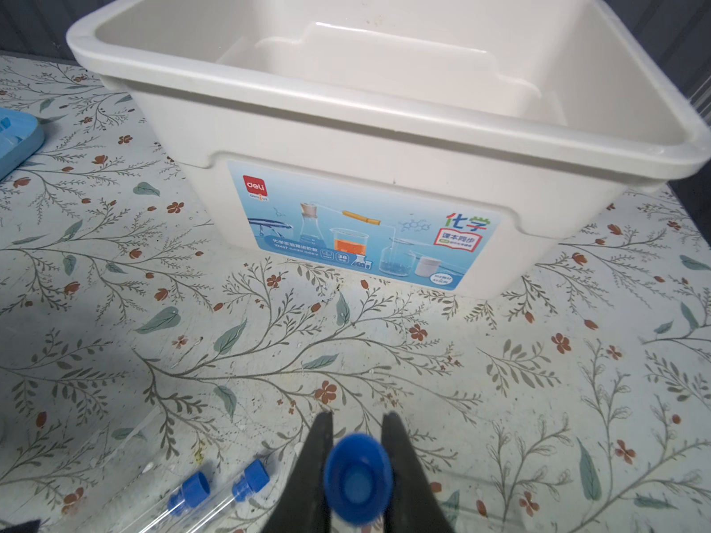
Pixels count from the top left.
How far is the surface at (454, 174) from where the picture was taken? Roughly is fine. Approximately 16 cm.
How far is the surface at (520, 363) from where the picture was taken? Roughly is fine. Approximately 25 cm.
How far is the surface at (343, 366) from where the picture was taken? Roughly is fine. Approximately 24 cm.
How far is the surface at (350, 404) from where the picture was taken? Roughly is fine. Approximately 23 cm.
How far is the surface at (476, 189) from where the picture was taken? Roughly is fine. Approximately 17 cm.
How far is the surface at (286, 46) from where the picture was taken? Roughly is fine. Approximately 32 cm.
